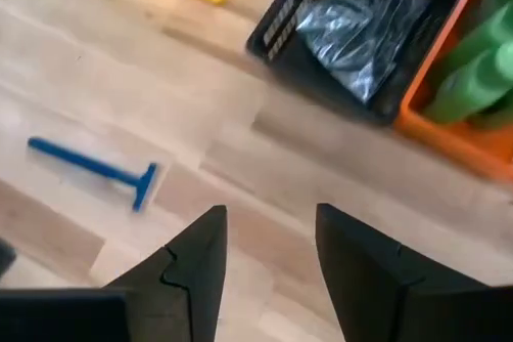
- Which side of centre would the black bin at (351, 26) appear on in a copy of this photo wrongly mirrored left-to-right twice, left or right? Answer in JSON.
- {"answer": "right"}
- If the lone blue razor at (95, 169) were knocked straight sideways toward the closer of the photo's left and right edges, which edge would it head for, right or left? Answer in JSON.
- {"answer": "left"}
